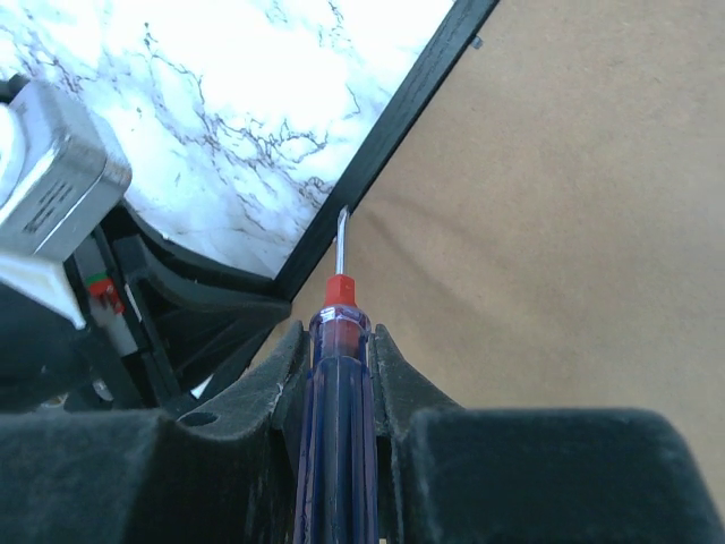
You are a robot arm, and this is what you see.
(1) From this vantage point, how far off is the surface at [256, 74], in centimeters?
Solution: 26.2 centimeters
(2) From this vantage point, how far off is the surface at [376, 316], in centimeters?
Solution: 25.9 centimeters
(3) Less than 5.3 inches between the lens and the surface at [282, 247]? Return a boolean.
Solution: false
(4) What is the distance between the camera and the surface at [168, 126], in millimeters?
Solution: 295 millimeters
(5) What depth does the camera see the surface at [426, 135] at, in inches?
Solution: 8.8 inches
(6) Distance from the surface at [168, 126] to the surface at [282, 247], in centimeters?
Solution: 11.5 centimeters
